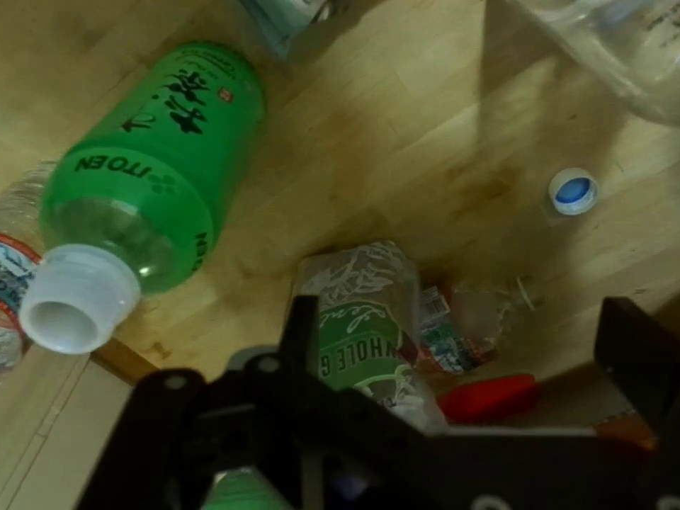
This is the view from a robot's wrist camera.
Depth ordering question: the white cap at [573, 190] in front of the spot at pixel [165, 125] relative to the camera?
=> nope
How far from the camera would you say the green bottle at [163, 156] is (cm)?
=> about 19.4 cm
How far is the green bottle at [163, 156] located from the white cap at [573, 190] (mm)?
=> about 280 mm
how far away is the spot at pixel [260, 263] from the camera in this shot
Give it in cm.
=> about 40.5 cm
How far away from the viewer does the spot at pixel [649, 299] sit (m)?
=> about 0.417 m
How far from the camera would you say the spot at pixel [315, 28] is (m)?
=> about 0.302 m
